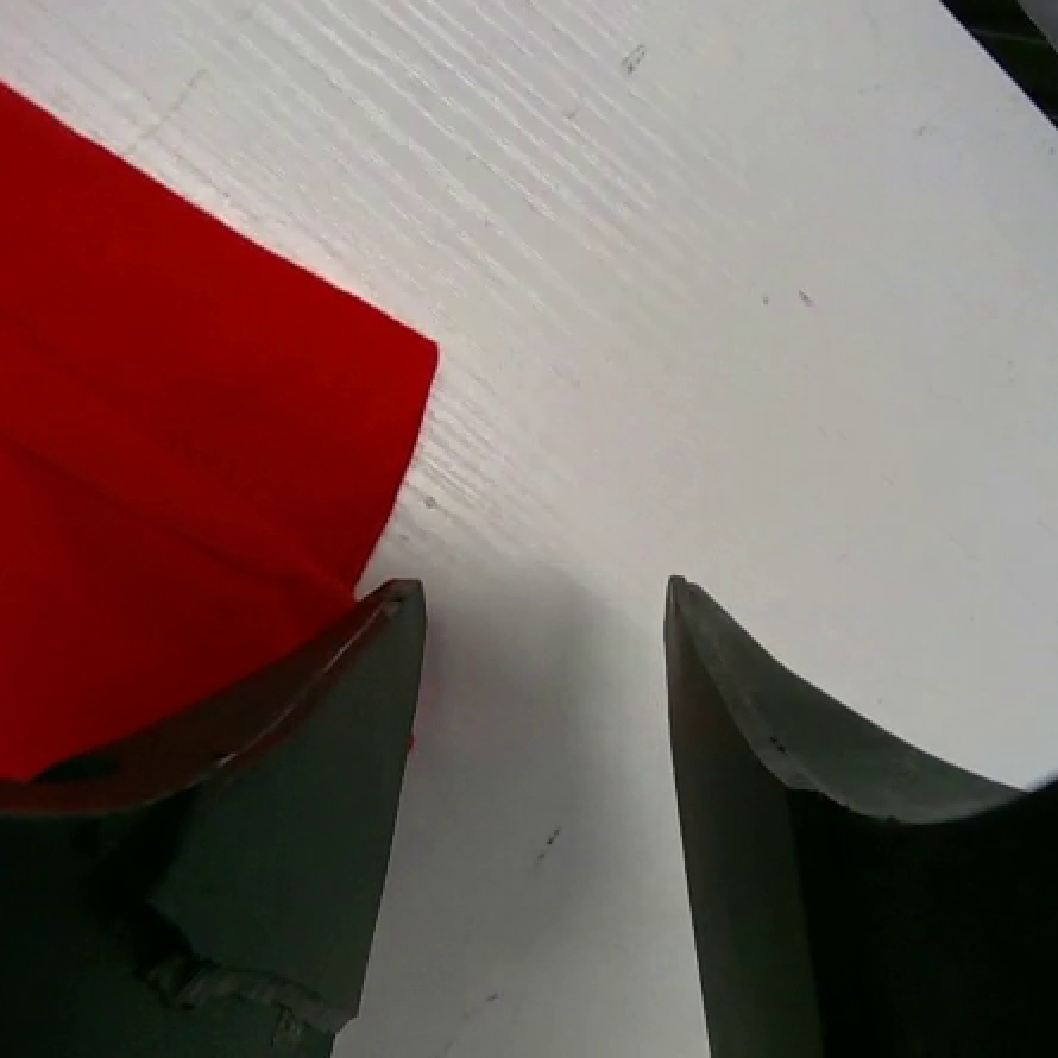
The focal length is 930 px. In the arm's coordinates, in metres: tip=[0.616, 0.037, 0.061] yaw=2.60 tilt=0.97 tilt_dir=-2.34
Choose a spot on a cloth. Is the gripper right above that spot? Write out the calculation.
Cloth: at (117, 438)
Going straight down, the gripper lands at: (486, 592)
Error right in the image ≈ -0.066 m
Error up in the image ≈ 0.027 m
Image right, in the arm's axes = (cos(yaw), sin(yaw)) = (cos(2.60), sin(2.60)) = (-0.857, 0.516)
Image up, in the arm's axes = (-sin(yaw), cos(yaw)) = (-0.516, -0.857)
Move = error right × image right + error up × image up = -0.066 × (-0.857, 0.516) + 0.027 × (-0.516, -0.857) = (0.043, -0.057) m
Target = tip + move = (0.616, 0.037) + (0.043, -0.057) = (0.659, -0.020) m
Length of the move = √(0.043² + (-0.057)²) = 0.071 m
Lined up (within 0.02 m)? 0.071 ≥ 0.02, so no
